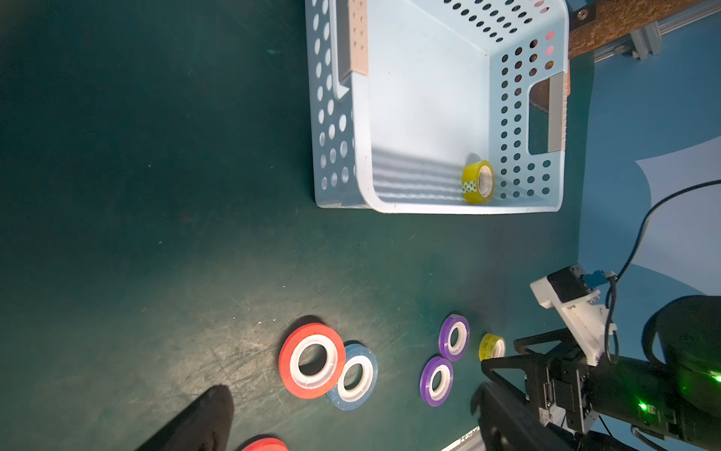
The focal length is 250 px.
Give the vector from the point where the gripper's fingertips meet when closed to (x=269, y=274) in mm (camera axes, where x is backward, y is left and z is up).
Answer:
(-92, 65, 25)

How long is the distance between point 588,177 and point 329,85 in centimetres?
70.6

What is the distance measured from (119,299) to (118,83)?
11.1 cm

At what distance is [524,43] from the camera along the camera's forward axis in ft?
0.976

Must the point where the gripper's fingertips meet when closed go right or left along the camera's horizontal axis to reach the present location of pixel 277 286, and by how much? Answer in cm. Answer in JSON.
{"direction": "left", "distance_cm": 6.0}

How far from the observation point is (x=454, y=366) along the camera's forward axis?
12.98 inches

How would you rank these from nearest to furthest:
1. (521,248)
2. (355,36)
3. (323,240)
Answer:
(355,36) → (323,240) → (521,248)

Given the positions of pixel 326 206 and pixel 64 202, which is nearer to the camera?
pixel 64 202

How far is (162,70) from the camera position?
0.482ft

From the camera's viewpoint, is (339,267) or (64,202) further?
(339,267)

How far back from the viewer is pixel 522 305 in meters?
0.431

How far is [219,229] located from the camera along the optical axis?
167mm

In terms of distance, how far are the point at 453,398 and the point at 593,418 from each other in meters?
0.140

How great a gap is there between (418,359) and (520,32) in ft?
1.236

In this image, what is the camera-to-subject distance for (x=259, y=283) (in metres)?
0.184

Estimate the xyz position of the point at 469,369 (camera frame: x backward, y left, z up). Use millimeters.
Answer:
(-350, -157, -170)

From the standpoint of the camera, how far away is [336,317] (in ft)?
0.733

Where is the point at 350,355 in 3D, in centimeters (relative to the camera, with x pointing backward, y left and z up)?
(-22.6, 0.5, -9.8)

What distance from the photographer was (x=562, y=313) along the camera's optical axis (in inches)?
10.28

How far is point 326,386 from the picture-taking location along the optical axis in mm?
208

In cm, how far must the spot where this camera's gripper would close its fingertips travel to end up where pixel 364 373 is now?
16.1

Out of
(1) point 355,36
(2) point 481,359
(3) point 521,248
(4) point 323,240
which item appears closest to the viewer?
(1) point 355,36

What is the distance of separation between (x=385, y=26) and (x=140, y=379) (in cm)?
31.5

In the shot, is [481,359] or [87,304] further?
[481,359]

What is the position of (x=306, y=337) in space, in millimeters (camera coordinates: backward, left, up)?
(-199, 39, -73)

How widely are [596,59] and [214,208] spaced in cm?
86.4

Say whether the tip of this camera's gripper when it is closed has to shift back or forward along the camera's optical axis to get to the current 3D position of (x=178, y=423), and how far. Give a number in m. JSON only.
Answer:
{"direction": "back", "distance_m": 0.023}
